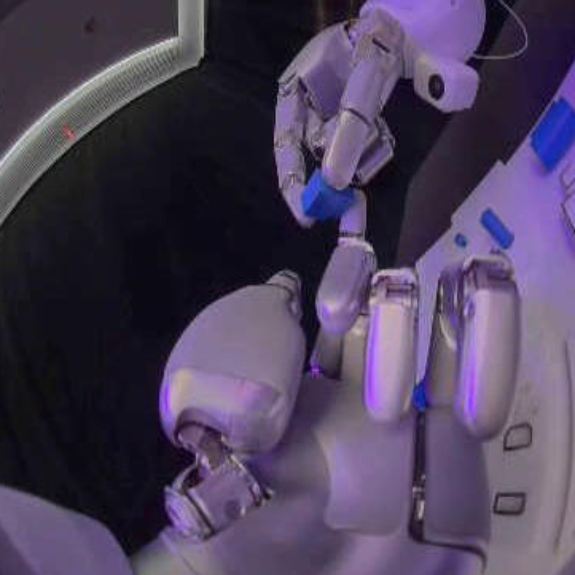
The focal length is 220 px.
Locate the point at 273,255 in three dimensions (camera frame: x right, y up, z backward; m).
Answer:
(-0.056, 0.098, -0.822)

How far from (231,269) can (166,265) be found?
0.251 metres

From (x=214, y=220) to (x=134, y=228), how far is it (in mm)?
345

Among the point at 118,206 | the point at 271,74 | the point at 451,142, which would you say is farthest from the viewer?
the point at 271,74

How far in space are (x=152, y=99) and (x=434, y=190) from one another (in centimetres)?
156.0

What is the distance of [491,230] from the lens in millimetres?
142

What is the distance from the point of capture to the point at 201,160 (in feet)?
2.966

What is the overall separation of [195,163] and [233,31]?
85.9 cm

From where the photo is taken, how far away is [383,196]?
3.233 feet

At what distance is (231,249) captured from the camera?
2.626 feet

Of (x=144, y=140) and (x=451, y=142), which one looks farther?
(x=144, y=140)

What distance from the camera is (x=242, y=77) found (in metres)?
1.122

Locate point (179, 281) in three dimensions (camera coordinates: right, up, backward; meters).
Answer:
(-0.391, 0.011, -0.725)

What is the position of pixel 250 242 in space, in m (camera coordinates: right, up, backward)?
(-0.143, 0.138, -0.821)

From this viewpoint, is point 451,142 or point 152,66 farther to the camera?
point 152,66

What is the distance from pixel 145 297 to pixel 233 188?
507mm

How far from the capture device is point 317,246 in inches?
34.10

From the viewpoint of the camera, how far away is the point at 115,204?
75.7 centimetres

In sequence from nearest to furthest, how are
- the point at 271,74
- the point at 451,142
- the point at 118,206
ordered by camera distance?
the point at 451,142 → the point at 118,206 → the point at 271,74

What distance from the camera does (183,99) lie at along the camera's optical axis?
1027 millimetres

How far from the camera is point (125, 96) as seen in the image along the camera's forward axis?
94.8cm

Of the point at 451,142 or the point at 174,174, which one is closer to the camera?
the point at 451,142

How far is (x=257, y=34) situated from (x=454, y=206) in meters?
1.367
